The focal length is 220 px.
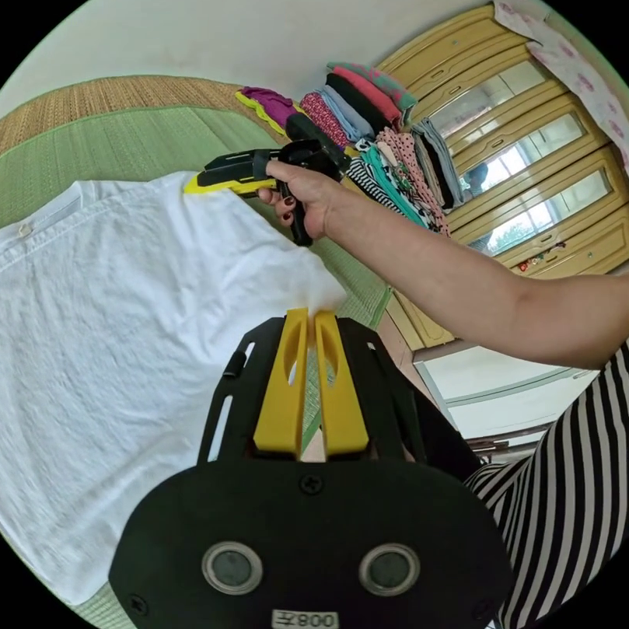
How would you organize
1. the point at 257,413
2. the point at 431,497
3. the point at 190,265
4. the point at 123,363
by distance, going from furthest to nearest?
the point at 190,265 → the point at 123,363 → the point at 257,413 → the point at 431,497

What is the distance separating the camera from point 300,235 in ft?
0.825

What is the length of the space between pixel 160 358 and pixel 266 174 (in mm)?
225

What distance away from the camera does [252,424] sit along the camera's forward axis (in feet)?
0.216

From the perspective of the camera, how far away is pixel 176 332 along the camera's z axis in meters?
0.183

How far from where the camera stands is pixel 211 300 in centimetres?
21.1

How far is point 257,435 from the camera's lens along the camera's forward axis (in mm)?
63

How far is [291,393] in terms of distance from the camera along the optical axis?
0.256 ft

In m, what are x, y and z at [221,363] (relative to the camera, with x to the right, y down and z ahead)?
(-0.090, 0.047, 0.195)

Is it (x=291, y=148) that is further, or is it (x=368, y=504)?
(x=291, y=148)

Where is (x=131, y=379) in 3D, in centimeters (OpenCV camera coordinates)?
(-15.6, 5.4, 14.1)

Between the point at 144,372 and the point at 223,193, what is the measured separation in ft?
0.738

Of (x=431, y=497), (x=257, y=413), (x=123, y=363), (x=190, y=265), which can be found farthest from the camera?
(x=190, y=265)

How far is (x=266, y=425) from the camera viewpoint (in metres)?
0.066

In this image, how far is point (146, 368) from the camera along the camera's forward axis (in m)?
0.154

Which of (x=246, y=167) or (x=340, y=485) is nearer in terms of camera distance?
(x=340, y=485)

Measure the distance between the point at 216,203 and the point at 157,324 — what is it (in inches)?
6.49

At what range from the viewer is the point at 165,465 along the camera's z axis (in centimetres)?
12.7

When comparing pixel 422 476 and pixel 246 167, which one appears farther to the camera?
pixel 246 167

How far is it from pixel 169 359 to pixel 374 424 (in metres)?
0.185

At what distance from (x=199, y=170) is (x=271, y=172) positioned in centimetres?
17.2

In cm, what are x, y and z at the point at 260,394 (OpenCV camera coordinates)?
(-2.0, 2.9, 7.6)

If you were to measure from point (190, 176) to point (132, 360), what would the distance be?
0.262 meters
